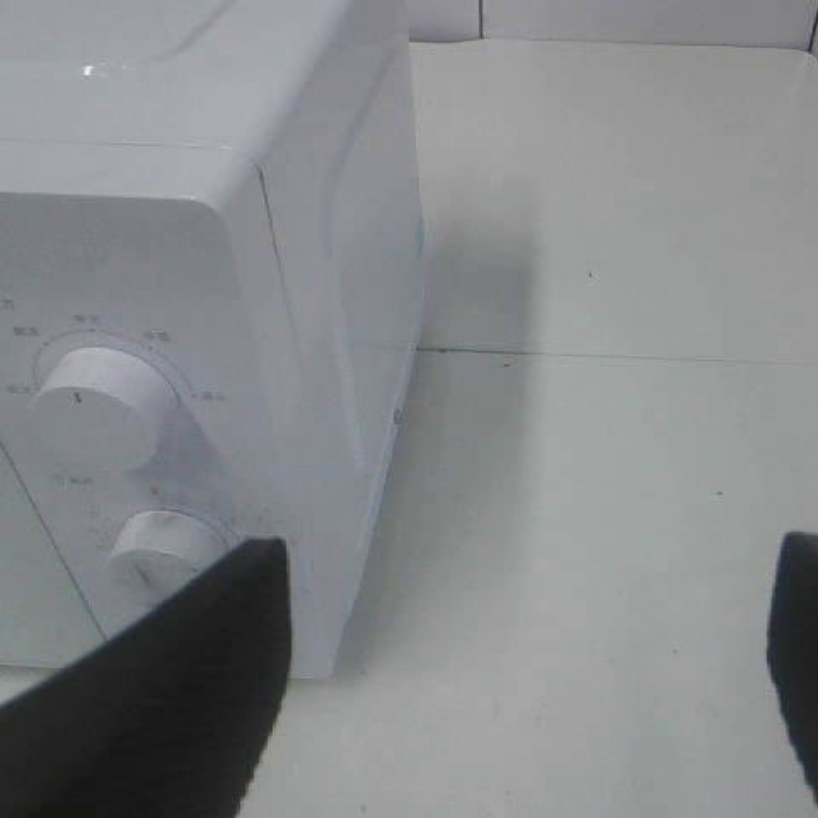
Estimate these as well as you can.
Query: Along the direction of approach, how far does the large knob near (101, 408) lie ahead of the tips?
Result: 129 mm in the pointing direction.
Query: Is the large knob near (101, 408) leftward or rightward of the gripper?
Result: The large knob near (101, 408)? left.
